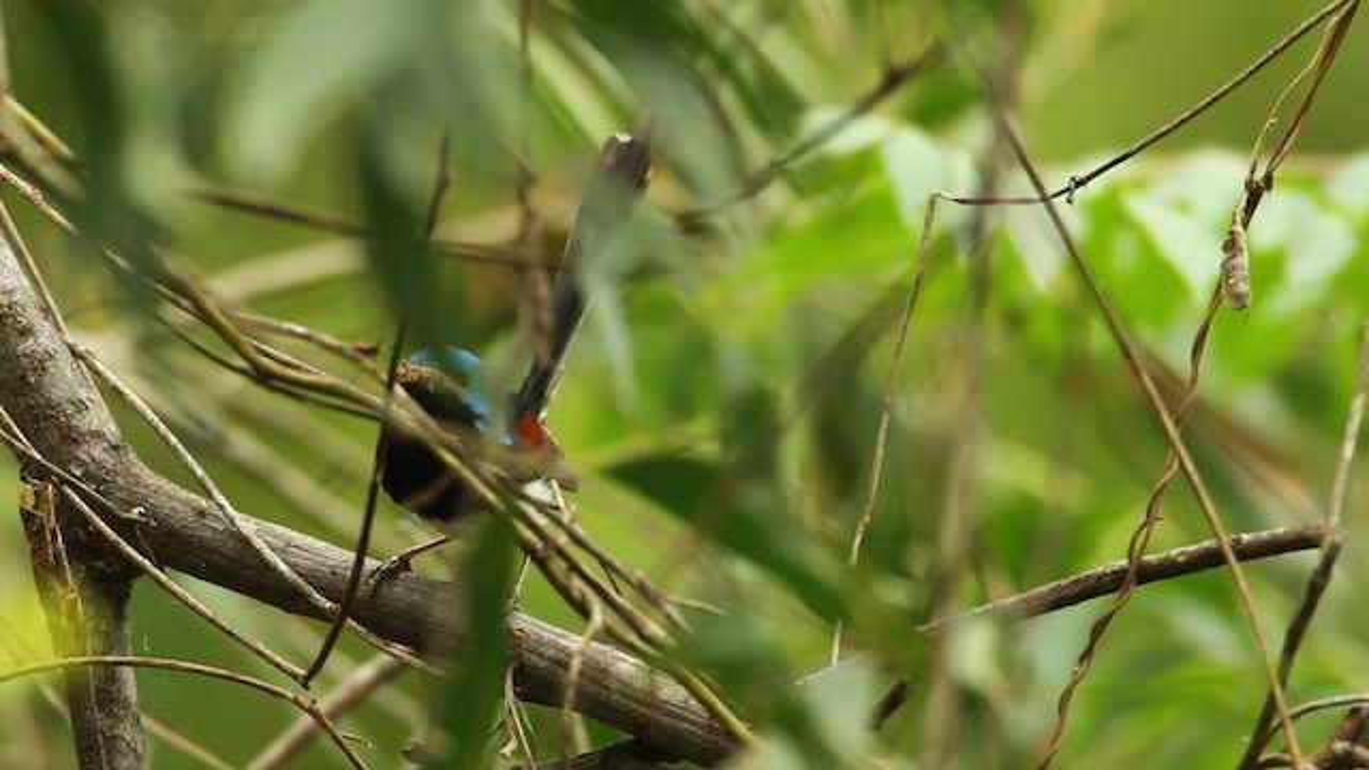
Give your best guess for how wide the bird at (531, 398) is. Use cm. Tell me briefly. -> 4.5 cm
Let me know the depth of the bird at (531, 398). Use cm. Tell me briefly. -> Somewhere near 74.7 cm.
